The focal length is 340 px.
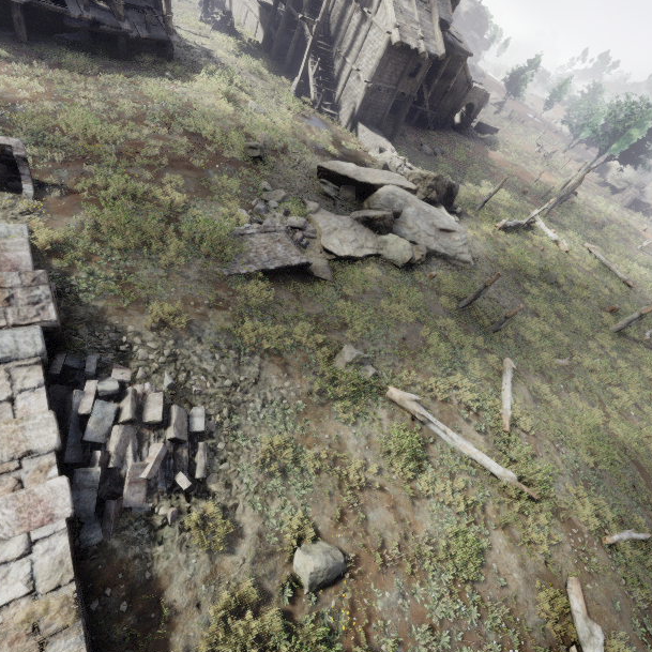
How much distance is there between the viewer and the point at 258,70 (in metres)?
24.7

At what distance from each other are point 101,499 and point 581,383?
18878 mm

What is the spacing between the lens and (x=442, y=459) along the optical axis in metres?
9.35

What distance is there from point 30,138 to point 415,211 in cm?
1599

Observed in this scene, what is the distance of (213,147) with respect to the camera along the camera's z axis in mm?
15287

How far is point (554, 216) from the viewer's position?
34.8m

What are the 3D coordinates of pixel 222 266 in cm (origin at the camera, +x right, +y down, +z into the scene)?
(-327, -188, 1087)

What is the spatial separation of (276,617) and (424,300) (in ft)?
39.5

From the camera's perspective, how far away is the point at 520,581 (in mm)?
7823

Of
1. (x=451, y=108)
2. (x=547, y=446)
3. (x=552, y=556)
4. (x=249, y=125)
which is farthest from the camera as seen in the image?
(x=451, y=108)

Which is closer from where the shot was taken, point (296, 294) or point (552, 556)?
point (552, 556)

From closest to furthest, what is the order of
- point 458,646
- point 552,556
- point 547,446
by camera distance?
1. point 458,646
2. point 552,556
3. point 547,446

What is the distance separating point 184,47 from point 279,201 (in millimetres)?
16814

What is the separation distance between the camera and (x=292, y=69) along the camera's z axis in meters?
31.4

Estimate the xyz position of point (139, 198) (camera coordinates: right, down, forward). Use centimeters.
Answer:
(-598, -408, 1115)

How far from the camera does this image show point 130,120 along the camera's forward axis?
46.6 feet

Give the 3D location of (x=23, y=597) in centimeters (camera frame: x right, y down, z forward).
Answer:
(-378, 340, 426)

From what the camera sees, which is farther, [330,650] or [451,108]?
[451,108]

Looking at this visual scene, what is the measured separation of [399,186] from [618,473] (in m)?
16.5

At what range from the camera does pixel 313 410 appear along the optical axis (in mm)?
9184

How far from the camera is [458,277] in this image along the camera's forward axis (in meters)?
17.8

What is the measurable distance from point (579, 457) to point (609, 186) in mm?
63189

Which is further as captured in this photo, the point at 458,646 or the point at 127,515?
the point at 458,646
